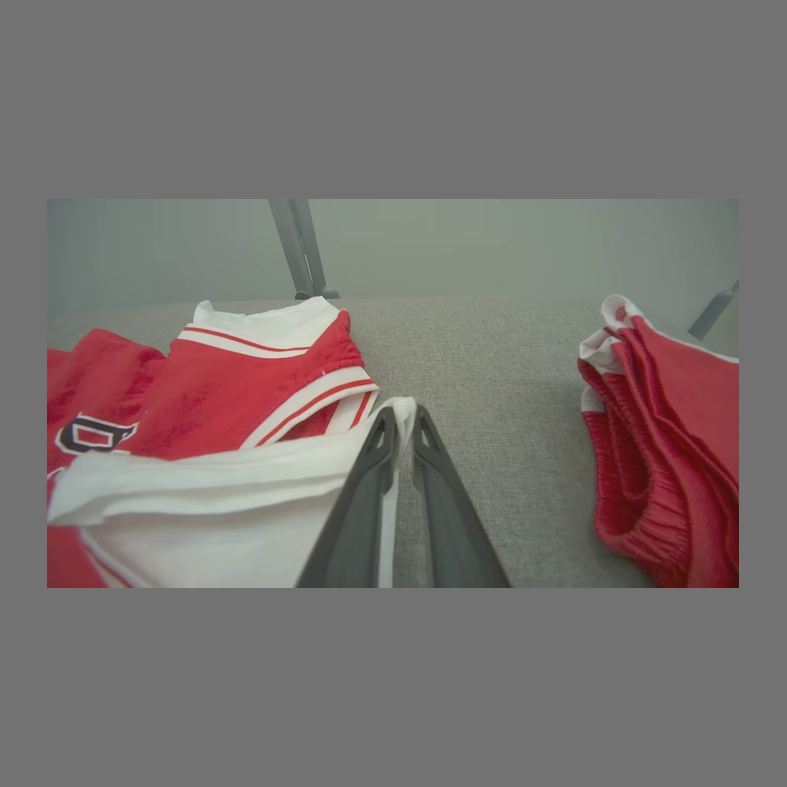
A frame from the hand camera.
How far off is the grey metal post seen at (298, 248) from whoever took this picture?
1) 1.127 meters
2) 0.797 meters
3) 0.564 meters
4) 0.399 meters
3
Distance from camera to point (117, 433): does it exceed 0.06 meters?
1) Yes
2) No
1
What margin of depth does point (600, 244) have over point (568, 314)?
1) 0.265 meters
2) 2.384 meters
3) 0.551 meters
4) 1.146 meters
1
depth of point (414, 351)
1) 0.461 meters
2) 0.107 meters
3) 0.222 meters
3
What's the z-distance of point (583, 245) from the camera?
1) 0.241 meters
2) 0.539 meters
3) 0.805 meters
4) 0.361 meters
2
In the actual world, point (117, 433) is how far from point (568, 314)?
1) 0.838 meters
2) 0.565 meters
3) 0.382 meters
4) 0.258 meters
3
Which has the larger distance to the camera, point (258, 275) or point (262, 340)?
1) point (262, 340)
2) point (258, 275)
2
